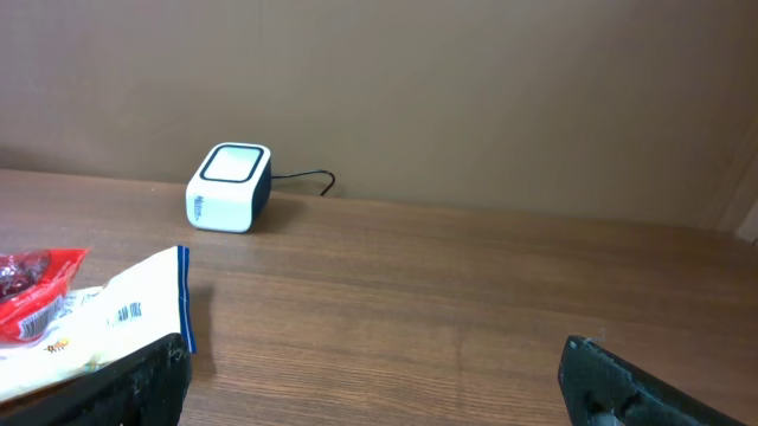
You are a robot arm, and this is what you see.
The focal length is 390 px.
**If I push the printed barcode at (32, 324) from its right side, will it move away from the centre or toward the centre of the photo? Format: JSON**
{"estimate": "away from the centre"}

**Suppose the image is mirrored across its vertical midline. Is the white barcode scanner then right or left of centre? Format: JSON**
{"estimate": "right"}

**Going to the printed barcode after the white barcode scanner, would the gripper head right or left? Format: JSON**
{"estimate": "left"}

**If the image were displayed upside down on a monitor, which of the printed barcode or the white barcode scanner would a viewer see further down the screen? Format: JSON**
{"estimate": "the white barcode scanner"}

